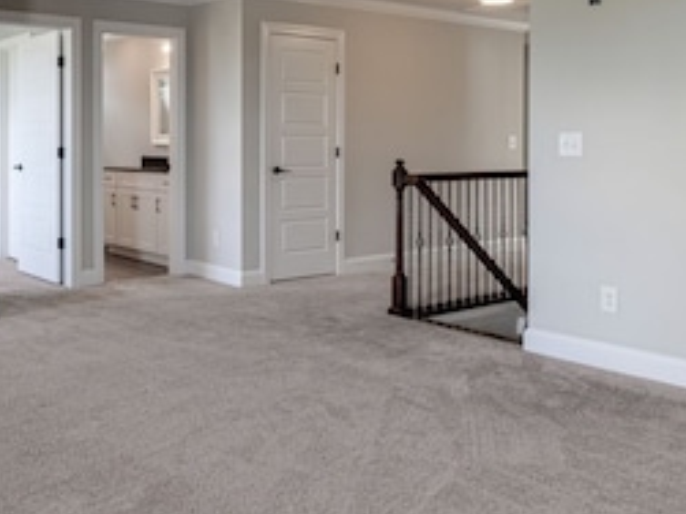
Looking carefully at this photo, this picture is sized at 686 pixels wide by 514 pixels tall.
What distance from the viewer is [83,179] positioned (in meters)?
6.15

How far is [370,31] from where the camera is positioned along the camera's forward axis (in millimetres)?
7297

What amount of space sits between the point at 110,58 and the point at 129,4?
2159 millimetres

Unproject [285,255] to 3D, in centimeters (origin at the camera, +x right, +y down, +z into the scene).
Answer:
(-51, -3, 685)

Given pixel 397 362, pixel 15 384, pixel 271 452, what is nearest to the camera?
pixel 271 452

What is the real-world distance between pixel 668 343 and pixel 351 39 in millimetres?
3907

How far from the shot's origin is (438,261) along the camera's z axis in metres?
7.59

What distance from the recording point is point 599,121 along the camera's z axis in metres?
4.44

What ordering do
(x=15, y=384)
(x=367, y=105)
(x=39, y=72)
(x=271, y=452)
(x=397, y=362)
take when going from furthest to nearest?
(x=367, y=105) → (x=39, y=72) → (x=397, y=362) → (x=15, y=384) → (x=271, y=452)

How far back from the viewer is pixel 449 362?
4534 mm

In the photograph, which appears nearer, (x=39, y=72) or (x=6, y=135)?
(x=39, y=72)

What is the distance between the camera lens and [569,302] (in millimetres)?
4690

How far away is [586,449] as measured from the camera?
3378mm

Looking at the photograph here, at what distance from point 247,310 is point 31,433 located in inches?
100.0

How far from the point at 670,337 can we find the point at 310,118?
3505 millimetres

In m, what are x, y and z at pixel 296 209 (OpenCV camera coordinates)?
(-0.42, -0.42, 6.89)

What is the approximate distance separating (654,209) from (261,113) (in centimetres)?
324

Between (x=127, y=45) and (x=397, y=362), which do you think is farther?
(x=127, y=45)

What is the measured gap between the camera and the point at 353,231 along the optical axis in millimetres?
7388

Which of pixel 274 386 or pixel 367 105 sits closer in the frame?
pixel 274 386

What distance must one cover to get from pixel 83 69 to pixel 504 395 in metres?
4.00

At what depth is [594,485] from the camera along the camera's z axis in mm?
3051

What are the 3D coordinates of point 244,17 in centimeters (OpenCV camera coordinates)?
(-79, -194, 628)
